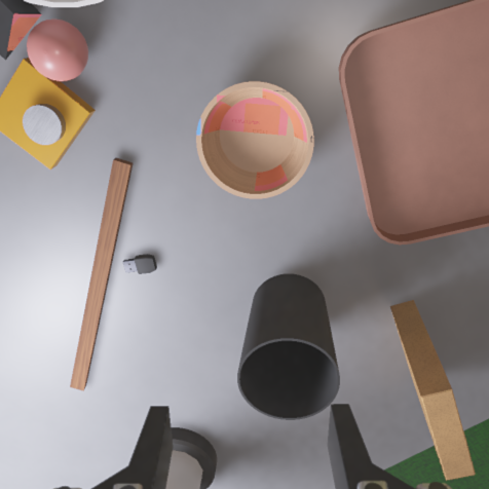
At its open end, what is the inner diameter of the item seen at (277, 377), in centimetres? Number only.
7.4

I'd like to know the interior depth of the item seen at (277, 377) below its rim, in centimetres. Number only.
10.5

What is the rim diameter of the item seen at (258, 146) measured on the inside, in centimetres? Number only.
8.2

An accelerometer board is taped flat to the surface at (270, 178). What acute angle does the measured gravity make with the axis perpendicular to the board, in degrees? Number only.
63

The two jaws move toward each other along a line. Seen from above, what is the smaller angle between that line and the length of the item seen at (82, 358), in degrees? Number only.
72

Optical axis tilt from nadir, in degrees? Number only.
25

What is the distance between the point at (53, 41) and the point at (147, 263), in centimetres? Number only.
19.6

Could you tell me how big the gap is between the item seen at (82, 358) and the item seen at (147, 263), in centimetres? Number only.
1.0

